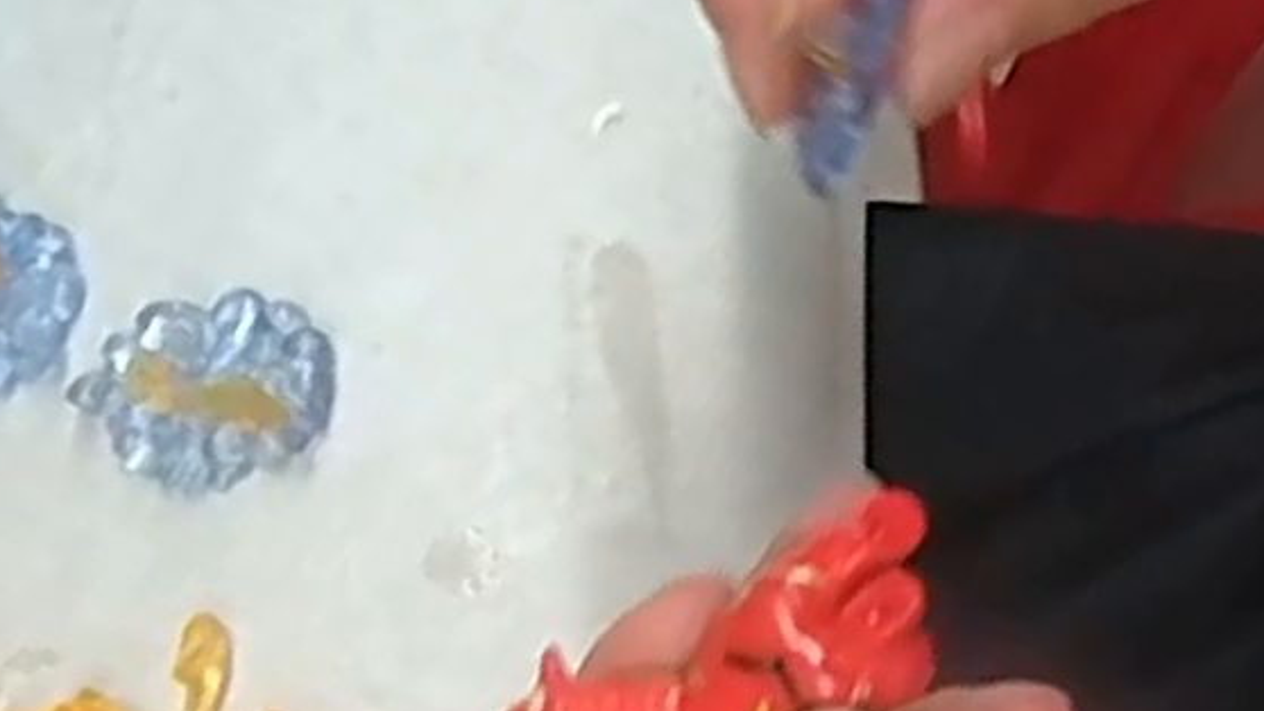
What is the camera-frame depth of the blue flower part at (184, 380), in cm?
26.1
